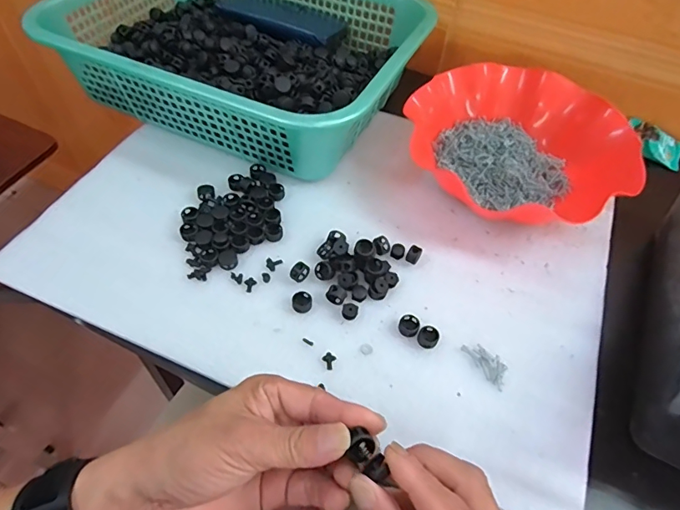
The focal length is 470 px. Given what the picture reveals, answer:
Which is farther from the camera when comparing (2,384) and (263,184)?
(2,384)

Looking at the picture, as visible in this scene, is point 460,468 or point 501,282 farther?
point 501,282

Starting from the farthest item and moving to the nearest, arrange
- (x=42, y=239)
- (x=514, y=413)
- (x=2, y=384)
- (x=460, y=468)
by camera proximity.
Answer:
(x=2, y=384) → (x=42, y=239) → (x=514, y=413) → (x=460, y=468)

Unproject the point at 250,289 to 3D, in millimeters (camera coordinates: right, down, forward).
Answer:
(-80, 31, 421)

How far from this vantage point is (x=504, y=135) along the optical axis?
53.2 centimetres

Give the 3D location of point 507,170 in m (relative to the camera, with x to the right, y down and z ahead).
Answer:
(0.179, -0.090, 0.502)

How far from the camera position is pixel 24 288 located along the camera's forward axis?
41.4cm

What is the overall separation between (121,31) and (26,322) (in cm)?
92.6

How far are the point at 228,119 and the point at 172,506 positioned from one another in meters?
0.337

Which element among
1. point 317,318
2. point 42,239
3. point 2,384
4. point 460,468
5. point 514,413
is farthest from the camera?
point 2,384

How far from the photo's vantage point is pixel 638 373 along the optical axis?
40.2cm

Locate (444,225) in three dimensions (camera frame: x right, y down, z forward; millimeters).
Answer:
(107, -30, 478)

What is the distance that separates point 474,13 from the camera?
586mm

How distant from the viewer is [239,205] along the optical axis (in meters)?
0.472

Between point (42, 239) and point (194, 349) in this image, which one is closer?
point (194, 349)

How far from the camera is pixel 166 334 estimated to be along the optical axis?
0.389 metres

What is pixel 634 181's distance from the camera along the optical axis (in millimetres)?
442

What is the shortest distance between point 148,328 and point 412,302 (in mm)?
227

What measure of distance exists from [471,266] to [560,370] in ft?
0.389

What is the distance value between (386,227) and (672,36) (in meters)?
0.380

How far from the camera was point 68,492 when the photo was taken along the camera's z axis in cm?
26.4

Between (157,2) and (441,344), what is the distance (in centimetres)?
58.7

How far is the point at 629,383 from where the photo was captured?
402 millimetres
